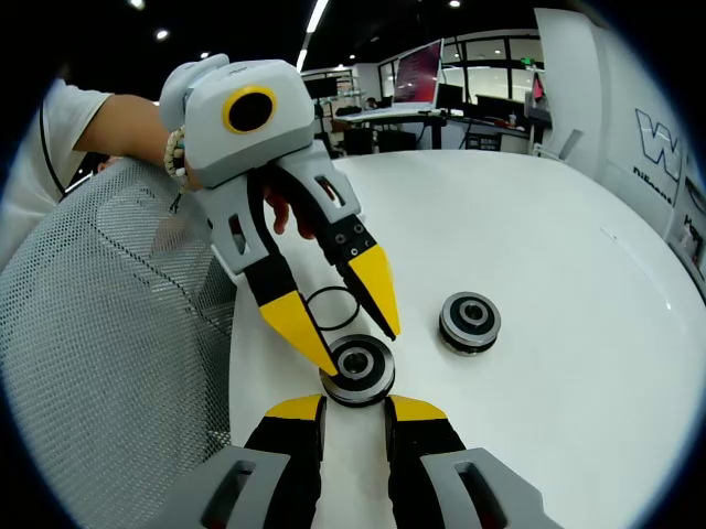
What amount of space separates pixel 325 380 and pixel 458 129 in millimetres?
2118

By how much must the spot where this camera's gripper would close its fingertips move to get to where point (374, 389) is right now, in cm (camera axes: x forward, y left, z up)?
(-1.5, -0.6, 0.6)

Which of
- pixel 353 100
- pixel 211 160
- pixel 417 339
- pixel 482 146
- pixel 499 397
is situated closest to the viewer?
pixel 211 160

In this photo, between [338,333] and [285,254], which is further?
[285,254]

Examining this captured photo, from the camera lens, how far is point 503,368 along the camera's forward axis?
0.12 m

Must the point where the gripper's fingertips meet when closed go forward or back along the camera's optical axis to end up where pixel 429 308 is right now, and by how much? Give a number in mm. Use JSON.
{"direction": "forward", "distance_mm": 41}

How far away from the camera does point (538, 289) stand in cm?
16.5

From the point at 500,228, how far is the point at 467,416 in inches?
8.80

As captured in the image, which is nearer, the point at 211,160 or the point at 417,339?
the point at 211,160

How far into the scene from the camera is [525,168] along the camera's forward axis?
1.507 ft

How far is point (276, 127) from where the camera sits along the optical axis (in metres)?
0.10

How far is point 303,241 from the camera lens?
9.79 inches

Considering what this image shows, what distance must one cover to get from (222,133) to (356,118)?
1.728 ft

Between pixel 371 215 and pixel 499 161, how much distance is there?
0.48m

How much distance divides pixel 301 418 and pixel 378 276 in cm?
7.8

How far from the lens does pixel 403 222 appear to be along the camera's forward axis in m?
0.26

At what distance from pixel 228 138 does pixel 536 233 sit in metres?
0.33

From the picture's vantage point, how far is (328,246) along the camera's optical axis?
0.12m

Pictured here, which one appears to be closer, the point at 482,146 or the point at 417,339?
the point at 417,339

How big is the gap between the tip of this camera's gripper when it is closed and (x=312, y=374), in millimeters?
33

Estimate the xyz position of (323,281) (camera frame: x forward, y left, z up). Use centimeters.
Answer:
(19.9, 2.7, -0.1)

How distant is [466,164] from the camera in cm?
43.8

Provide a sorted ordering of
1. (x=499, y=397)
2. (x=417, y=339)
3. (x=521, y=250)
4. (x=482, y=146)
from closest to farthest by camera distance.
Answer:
(x=499, y=397) → (x=417, y=339) → (x=521, y=250) → (x=482, y=146)

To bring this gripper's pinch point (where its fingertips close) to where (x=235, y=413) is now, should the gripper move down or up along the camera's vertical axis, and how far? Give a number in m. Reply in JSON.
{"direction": "down", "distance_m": 0.024}

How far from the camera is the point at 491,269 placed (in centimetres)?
18.9

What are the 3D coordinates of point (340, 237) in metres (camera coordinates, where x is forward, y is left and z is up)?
(0.120, 0.008, 0.023)

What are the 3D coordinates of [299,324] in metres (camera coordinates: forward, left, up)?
(0.109, 0.027, -0.021)
